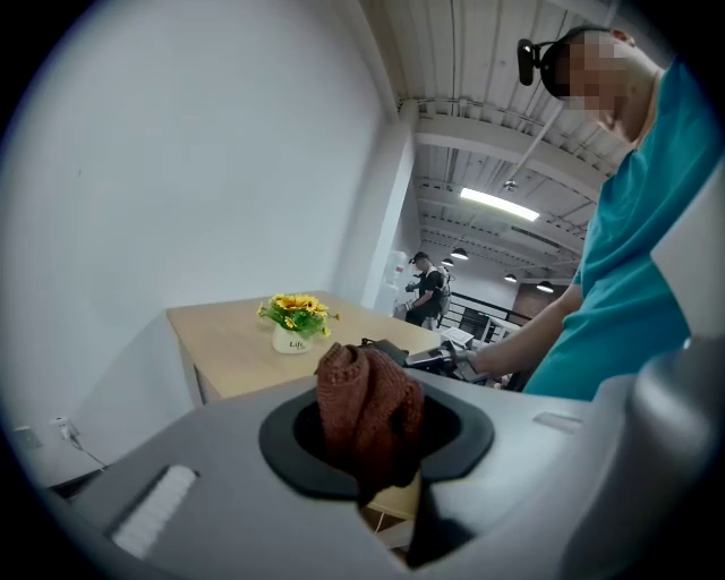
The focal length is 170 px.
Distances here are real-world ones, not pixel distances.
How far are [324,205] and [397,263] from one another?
133.0 cm

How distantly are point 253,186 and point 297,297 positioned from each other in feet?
1.72

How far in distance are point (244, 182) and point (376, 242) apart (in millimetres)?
1101

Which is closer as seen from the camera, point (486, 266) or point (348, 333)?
point (348, 333)

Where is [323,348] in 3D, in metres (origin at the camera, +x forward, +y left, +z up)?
(0.557, 0.140, -0.211)

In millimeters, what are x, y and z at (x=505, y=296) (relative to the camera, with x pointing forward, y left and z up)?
(3826, -3801, -250)

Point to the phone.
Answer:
(390, 350)

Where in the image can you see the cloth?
[365, 406]

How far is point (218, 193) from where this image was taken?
1.507ft

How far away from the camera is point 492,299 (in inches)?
155.80

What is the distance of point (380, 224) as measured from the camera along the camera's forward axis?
56.85 inches

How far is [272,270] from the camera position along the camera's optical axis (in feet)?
2.75

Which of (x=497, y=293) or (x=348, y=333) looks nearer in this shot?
(x=348, y=333)

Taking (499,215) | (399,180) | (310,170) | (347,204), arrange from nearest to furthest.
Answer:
(310,170)
(347,204)
(399,180)
(499,215)

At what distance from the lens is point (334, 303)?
1.09 meters

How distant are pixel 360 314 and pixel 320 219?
66.4cm

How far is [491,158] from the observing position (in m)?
1.67

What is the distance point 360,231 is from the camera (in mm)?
1500

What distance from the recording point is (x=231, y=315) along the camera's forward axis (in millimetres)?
547
